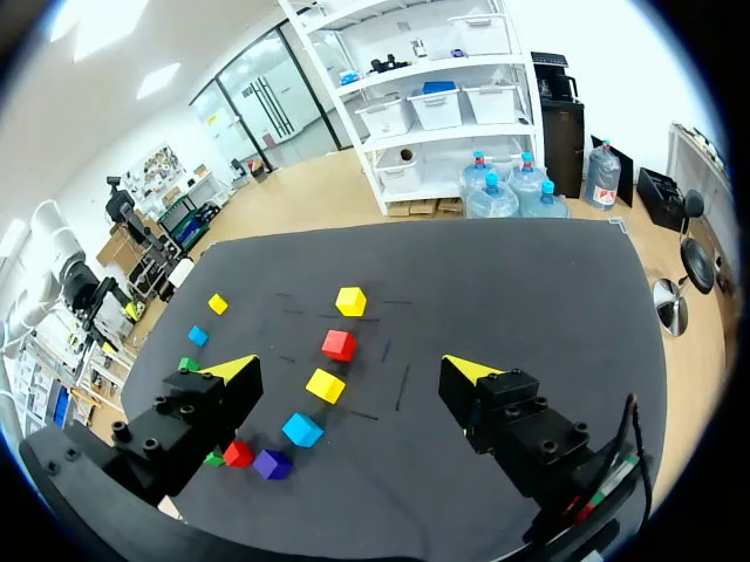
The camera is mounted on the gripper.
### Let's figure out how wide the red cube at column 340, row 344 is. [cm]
4 centimetres

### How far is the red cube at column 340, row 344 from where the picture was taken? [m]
0.30 metres

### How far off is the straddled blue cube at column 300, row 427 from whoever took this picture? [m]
0.24 metres

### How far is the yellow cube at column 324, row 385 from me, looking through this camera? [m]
0.27 metres

